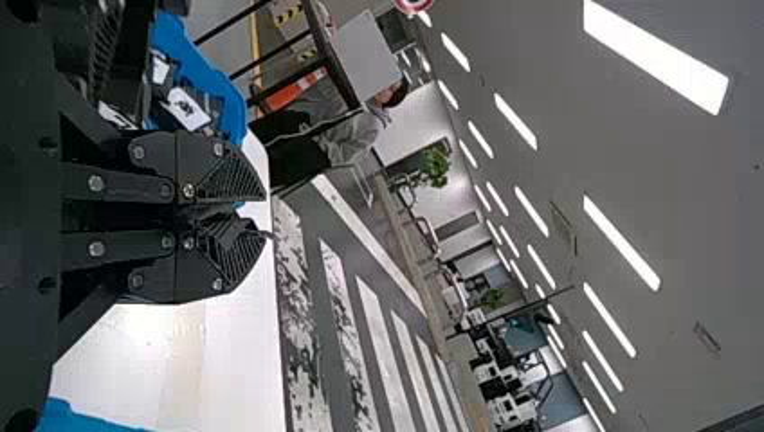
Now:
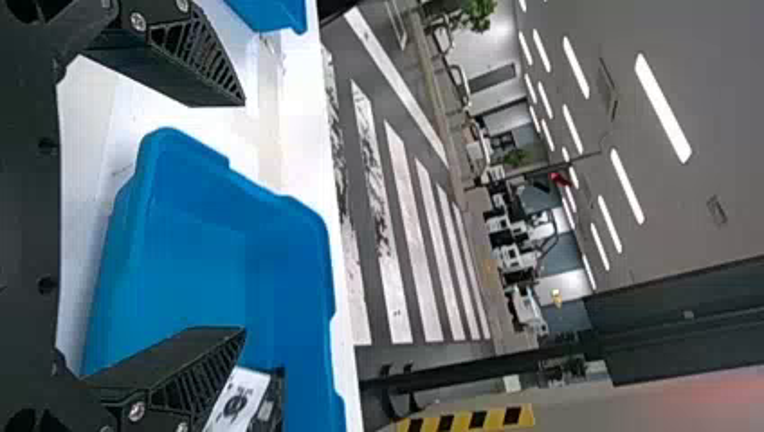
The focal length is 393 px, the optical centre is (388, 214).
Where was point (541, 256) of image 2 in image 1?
[539, 404]
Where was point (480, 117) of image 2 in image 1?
[451, 263]
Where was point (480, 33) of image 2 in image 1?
[439, 188]
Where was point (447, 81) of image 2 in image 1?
[415, 232]
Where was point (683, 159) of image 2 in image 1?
[654, 287]
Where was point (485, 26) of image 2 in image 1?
[443, 181]
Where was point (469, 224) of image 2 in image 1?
[456, 376]
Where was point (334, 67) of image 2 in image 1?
[301, 228]
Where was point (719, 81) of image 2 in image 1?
[662, 214]
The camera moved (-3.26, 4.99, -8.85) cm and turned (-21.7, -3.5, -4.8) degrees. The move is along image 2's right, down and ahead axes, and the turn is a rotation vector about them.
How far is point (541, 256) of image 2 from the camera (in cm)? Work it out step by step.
Same point in image 1: (539, 404)
Lens distortion: small
With the camera's turn undone = (539, 404) rotated by (21.7, 3.5, 4.8) degrees = (541, 256)
Parallax in x = 541 - 541 = 0 px, too small to triangulate
Depth by eye: about 963.8 cm
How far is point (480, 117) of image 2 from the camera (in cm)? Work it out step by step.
Same point in image 1: (451, 263)
Lens distortion: small
With the camera's turn undone = (451, 263) rotated by (21.7, 3.5, 4.8) degrees = (480, 118)
Parallax in y = 118 - 117 = 1 px, too small to triangulate
Depth by eye: about 860.4 cm
